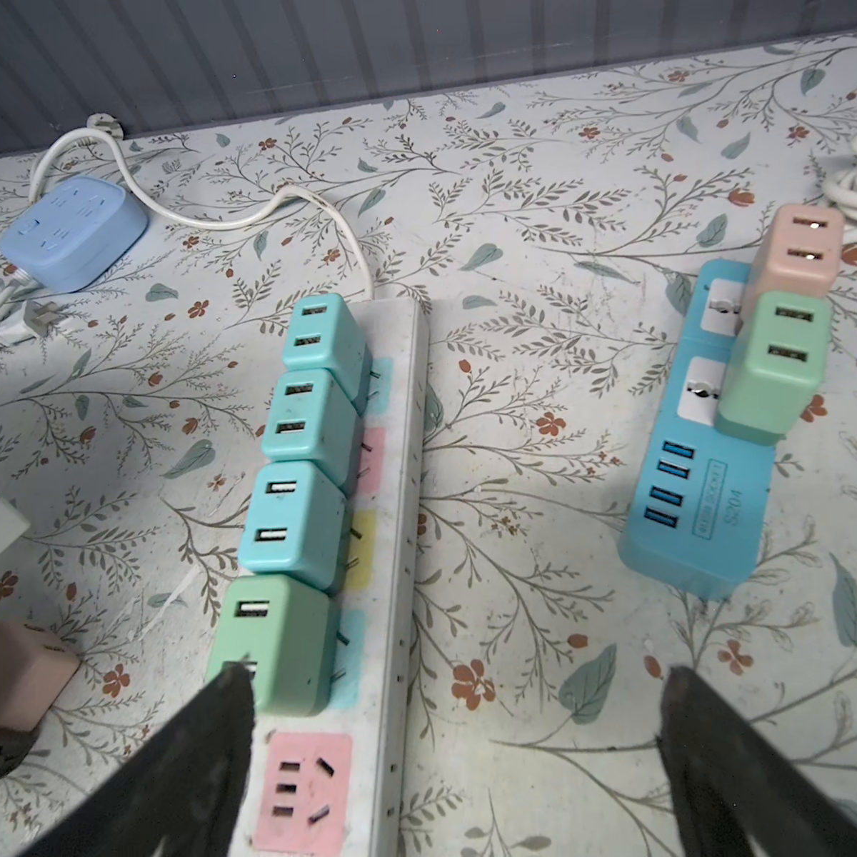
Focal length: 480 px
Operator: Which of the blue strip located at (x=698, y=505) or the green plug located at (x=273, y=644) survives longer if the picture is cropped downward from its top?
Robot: the green plug
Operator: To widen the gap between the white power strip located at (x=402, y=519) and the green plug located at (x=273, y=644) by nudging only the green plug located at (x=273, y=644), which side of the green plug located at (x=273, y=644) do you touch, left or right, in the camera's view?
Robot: right
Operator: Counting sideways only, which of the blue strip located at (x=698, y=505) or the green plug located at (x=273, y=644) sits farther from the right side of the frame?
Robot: the green plug
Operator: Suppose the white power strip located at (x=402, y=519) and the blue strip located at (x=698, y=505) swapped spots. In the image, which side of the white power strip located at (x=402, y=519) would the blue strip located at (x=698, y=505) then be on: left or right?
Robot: left
